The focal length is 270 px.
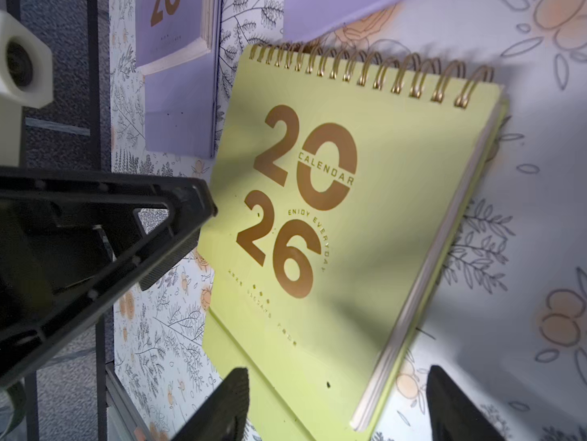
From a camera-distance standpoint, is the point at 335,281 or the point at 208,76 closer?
the point at 335,281

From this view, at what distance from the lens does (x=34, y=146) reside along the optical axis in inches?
18.74

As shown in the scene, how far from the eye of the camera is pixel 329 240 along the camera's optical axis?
12.5 cm

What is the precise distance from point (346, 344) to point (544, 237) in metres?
0.085

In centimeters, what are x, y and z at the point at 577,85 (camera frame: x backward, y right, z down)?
(-6.9, 8.3, -3.7)

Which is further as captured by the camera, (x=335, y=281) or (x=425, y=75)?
(x=335, y=281)

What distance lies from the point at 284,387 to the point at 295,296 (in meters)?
0.051

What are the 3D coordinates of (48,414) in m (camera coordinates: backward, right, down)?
(-0.506, -0.398, 0.300)

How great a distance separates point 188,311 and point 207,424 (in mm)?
214

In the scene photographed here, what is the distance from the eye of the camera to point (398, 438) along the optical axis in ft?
0.368

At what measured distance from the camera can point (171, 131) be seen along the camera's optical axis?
0.922 feet

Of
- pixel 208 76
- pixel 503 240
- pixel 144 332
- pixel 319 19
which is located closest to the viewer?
pixel 503 240

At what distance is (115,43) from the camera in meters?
0.433

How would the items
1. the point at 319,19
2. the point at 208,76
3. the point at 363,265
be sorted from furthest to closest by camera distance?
1. the point at 208,76
2. the point at 319,19
3. the point at 363,265

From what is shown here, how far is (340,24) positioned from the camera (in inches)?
5.15

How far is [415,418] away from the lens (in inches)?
4.20

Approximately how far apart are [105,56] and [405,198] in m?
0.595

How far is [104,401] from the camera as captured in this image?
1.818 ft

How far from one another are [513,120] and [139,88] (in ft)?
1.298

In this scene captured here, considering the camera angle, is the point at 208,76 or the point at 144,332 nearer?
the point at 208,76

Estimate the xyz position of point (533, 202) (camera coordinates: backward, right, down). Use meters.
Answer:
(-0.077, 0.077, -0.005)

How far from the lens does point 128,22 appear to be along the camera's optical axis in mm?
388

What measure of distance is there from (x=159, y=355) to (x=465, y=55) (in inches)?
14.89
